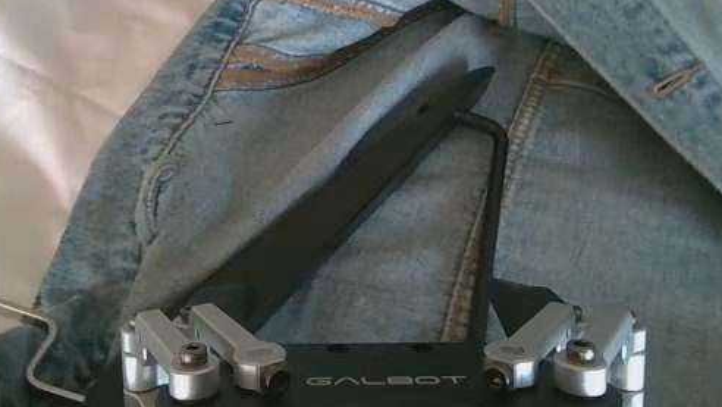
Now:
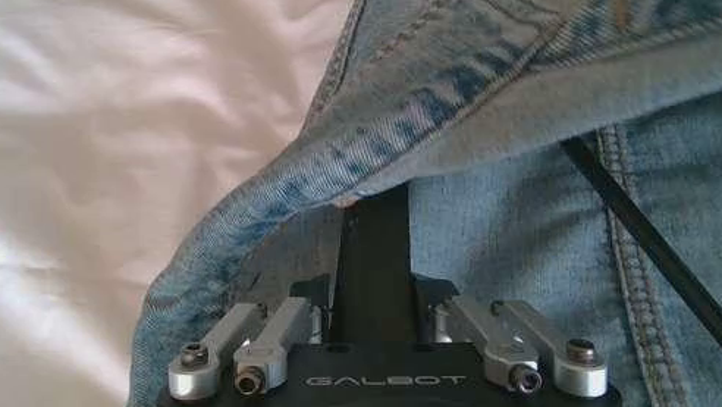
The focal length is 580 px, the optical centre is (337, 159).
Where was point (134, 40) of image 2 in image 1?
out of view
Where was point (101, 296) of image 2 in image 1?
[65, 104]
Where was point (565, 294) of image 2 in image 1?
[424, 219]
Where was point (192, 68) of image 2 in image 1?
out of view
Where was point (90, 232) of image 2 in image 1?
[76, 56]
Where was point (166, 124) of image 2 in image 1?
[174, 0]
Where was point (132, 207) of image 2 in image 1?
[119, 50]
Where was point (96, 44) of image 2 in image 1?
out of view
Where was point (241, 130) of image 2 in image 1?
hidden
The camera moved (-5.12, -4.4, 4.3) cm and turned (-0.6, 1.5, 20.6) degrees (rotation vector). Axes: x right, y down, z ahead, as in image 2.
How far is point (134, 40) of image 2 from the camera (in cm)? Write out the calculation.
Match in image 1: out of view, so can't triangulate
Depth by eye: about 39.6 cm
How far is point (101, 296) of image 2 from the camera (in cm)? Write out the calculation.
Match in image 1: (65, 104)
Lens distortion: small
Without the rotation = (65, 104) rotated by (0.6, -1.5, -20.6) degrees = (43, 201)
Disparity in y = 201 - 296 = -95 px
Pixels from centre = 201 - 159 = 42 px
Depth = (focal length * move down - pixels from centre * move ahead) / disparity = (580 * (-4.4) - 42 * 4.3) / (-95) = (-2552 - 180.6) / (-95) = -2732.6 / (-95) = 28.8 cm
